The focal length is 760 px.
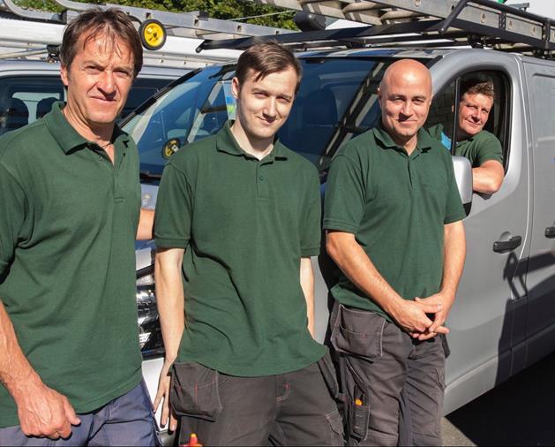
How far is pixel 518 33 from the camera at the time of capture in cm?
396

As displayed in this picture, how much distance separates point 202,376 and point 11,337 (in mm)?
595

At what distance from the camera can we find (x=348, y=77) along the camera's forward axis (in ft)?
11.7

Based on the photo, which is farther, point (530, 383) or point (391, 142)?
point (530, 383)

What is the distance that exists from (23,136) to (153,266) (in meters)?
0.83

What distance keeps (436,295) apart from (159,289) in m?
1.11

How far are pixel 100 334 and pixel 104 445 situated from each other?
328 millimetres

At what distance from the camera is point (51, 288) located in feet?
6.46

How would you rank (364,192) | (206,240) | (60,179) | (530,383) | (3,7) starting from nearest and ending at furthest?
1. (60,179)
2. (206,240)
3. (364,192)
4. (530,383)
5. (3,7)

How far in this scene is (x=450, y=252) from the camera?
299cm

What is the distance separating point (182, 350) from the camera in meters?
2.32

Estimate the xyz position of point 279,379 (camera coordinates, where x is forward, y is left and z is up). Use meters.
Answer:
(2.32, -0.01, -0.48)

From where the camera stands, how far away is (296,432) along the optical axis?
239cm

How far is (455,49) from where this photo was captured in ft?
11.8

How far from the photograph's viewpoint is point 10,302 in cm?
196

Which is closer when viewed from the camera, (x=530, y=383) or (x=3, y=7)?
(x=530, y=383)

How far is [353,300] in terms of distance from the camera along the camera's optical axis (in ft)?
9.19

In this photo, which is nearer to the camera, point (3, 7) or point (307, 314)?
point (307, 314)

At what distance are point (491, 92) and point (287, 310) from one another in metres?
1.92

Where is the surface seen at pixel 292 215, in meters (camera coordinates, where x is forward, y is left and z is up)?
(2.37, -0.05, 0.02)

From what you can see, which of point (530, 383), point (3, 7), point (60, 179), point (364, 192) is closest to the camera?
point (60, 179)

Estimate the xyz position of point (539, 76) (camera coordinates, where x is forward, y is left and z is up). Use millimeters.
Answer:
(4016, -1387, 778)

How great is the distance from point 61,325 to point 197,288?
0.46 meters
